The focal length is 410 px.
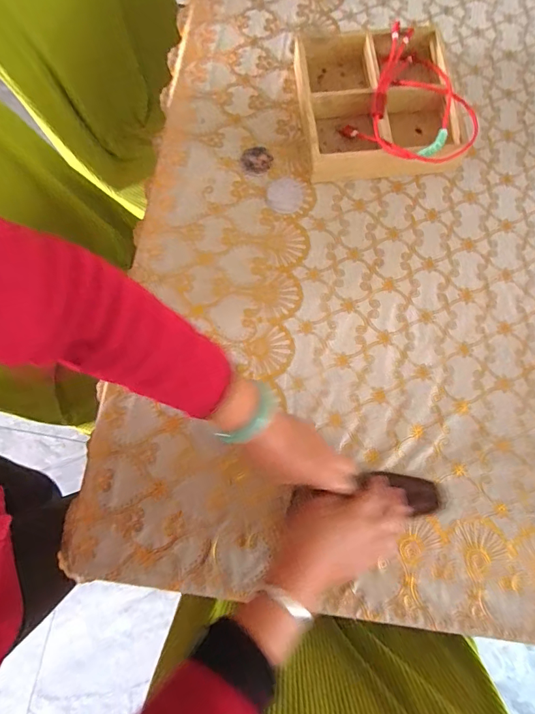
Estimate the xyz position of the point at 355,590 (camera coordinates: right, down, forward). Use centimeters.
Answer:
(9.5, 25.2, 44.6)

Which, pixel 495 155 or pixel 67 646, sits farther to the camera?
pixel 67 646

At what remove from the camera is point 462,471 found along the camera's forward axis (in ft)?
1.55

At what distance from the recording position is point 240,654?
32.3 centimetres

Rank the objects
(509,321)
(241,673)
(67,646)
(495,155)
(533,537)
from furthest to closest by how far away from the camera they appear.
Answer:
1. (67,646)
2. (495,155)
3. (509,321)
4. (533,537)
5. (241,673)

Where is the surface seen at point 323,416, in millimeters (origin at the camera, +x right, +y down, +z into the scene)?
(66, 69, 486)

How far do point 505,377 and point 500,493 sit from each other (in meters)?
0.14

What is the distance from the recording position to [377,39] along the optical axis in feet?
1.91

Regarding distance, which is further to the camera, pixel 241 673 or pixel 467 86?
pixel 467 86

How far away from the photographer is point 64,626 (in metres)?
1.11

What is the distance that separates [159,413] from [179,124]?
405mm

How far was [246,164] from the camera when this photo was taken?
0.57 meters

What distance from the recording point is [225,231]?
0.55 metres

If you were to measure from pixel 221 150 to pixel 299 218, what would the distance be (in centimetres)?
15.3

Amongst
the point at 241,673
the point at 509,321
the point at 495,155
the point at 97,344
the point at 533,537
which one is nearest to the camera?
the point at 97,344

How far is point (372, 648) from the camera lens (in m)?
0.58

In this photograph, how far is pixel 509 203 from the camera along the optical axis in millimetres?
565

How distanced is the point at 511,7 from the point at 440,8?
0.12m

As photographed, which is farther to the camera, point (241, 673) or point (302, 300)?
point (302, 300)

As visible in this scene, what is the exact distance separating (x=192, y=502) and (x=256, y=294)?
258mm

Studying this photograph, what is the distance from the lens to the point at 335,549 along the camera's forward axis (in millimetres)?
382

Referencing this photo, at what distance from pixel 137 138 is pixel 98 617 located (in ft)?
3.98

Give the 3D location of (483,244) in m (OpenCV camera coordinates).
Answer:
(0.285, -0.148, 0.546)
